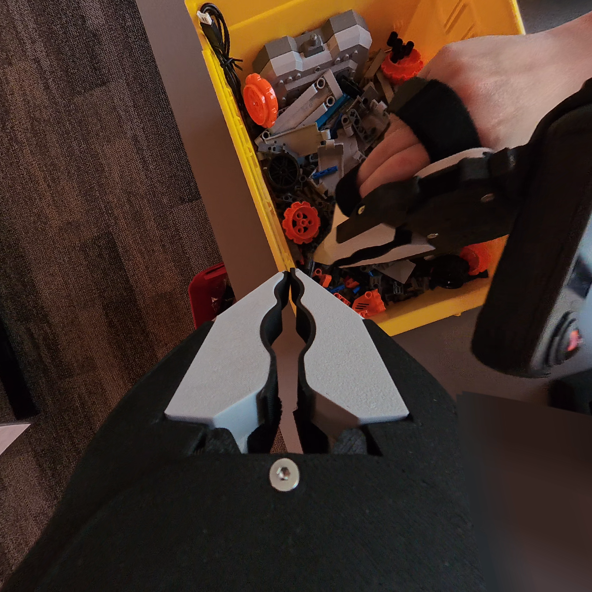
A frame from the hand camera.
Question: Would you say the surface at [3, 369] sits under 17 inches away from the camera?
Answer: No.

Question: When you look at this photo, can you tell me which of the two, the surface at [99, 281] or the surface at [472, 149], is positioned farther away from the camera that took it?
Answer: surface at [99, 281]

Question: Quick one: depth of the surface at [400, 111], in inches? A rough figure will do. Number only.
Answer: 6

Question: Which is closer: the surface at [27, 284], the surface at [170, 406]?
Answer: surface at [170, 406]

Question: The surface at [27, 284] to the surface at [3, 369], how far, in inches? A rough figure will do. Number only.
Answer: 14

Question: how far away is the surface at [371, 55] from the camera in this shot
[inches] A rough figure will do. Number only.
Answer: 10

